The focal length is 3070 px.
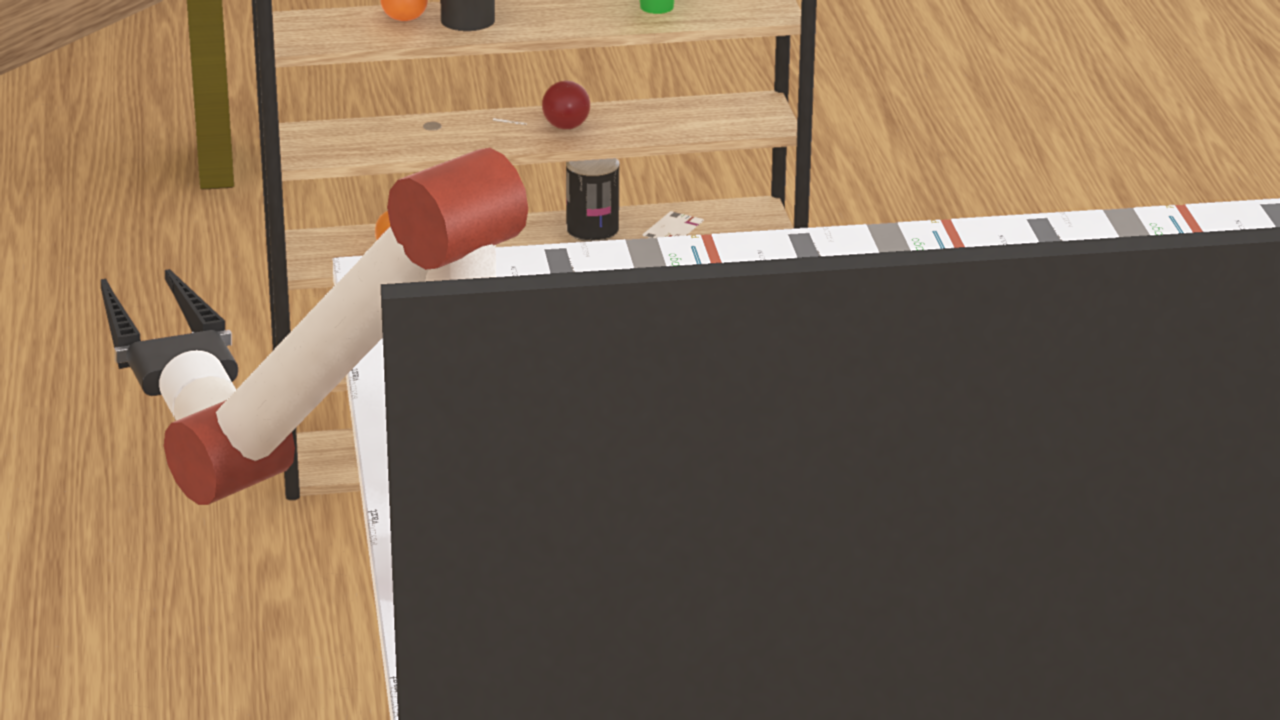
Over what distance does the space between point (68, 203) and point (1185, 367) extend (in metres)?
3.400

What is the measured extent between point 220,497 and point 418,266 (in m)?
0.303

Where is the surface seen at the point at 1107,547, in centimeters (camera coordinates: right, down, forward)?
(31.7, 12.7, 208.6)

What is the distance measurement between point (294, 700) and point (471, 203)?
5.546ft

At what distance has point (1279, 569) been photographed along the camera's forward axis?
2.116 meters

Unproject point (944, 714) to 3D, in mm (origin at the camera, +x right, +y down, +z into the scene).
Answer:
(211, 246, 2135)

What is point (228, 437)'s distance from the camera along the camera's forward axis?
2544 mm

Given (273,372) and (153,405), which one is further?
(153,405)

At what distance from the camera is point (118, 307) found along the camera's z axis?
2.754 meters

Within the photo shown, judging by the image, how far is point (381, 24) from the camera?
13.493 feet

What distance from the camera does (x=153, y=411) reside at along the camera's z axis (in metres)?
4.553

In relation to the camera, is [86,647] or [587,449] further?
[86,647]

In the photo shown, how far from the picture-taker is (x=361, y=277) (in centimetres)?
242.9

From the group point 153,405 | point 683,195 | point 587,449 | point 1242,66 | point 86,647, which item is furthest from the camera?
point 1242,66

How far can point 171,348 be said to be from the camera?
8.826ft

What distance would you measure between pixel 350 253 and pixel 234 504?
39.8cm

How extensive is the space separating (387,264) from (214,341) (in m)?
0.349

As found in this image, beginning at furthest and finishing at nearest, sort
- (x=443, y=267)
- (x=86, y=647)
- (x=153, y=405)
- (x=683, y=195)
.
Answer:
(x=683, y=195) → (x=153, y=405) → (x=86, y=647) → (x=443, y=267)

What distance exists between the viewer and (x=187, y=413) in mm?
2599

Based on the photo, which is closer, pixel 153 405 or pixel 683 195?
pixel 153 405

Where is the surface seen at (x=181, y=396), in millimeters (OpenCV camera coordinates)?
(-390, 31, 2617)

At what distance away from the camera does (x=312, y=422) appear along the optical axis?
452.8cm

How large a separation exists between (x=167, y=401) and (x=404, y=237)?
1.189ft
